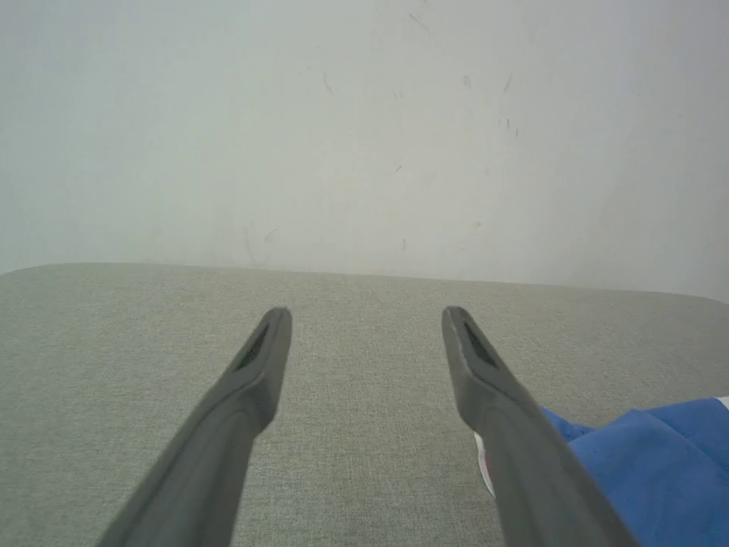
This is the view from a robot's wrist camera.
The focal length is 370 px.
point (646, 228) or point (631, 20) nearer camera - Point (631, 20).
point (484, 45) or point (88, 368) nearer camera - Point (88, 368).
point (103, 397) or point (672, 50) nearer camera - Point (103, 397).
sensor-to-point (114, 279) distance - 436 mm.
point (88, 368) / point (114, 279) distance - 175 mm.
